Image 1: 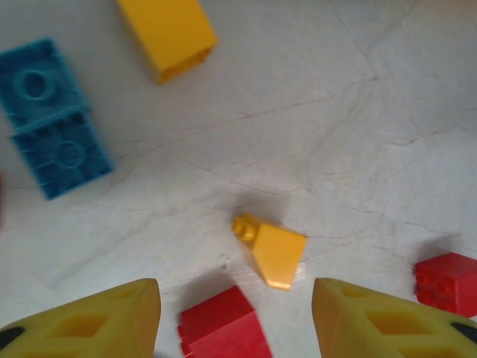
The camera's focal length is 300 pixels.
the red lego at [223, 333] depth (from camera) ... 15.2cm
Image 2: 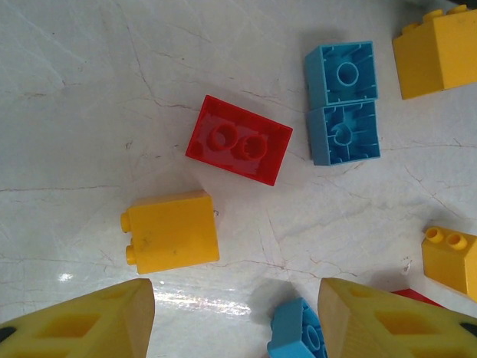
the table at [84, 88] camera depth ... 15.6cm
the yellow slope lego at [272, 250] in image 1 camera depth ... 15.7cm
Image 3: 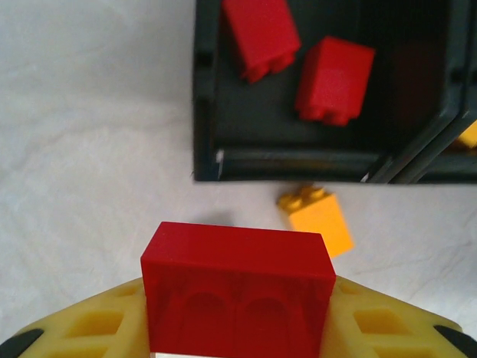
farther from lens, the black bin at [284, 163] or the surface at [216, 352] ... The black bin at [284, 163]
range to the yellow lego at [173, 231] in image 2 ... 13.8cm
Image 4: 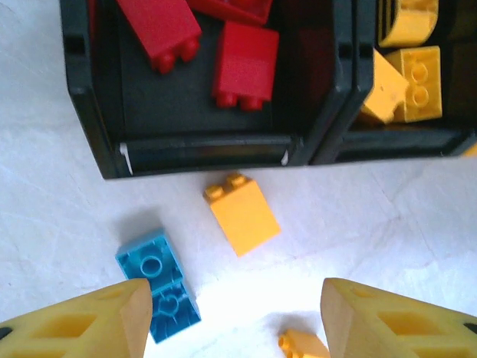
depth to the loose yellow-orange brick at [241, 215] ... 18.3cm
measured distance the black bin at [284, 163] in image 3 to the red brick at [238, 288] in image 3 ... 10.8cm
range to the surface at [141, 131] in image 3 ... 19.3cm
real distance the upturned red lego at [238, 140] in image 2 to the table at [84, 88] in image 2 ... 8.5cm
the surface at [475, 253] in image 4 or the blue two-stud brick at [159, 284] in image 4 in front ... The blue two-stud brick at [159, 284] in image 4
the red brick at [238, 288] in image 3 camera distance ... 7.1cm
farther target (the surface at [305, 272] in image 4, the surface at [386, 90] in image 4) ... The surface at [305, 272] in image 4
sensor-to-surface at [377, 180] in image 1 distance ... 21.2cm
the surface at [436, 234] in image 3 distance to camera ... 23.5cm
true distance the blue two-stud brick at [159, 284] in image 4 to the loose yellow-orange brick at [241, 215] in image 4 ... 6.7cm
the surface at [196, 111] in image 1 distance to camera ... 17.1cm
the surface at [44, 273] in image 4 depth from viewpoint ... 18.8cm
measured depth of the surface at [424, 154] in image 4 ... 20.8cm
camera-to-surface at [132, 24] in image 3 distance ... 18.5cm
